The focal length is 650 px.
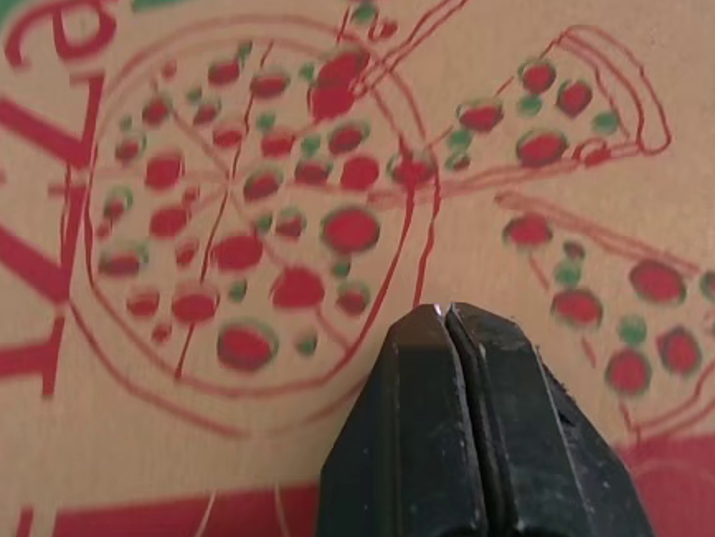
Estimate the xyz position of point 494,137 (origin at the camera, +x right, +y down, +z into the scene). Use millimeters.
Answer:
(25, -24, 117)

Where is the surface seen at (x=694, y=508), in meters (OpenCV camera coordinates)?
(0.044, 0.032, 0.084)

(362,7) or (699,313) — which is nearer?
(699,313)

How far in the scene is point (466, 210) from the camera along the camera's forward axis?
0.113 metres

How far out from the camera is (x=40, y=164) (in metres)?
0.145

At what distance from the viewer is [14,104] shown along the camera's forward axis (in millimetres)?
155

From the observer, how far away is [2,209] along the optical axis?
0.142 m

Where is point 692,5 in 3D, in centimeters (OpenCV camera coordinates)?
(6.0, -4.7, 11.3)

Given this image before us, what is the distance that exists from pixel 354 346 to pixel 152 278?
0.042m

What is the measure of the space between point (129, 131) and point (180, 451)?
0.072 meters

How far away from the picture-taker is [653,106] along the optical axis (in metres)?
0.109

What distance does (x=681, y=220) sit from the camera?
0.328ft

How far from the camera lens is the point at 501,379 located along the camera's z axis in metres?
0.071

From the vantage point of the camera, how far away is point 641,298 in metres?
0.098

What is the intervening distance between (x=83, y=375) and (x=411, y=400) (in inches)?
2.84

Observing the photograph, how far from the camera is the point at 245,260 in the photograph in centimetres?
11.8

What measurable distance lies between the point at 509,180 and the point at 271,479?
6.3 cm

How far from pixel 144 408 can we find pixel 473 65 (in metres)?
0.086

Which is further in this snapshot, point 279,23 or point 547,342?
point 279,23

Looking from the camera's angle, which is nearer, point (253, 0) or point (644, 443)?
point (644, 443)

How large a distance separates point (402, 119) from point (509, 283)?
0.130ft
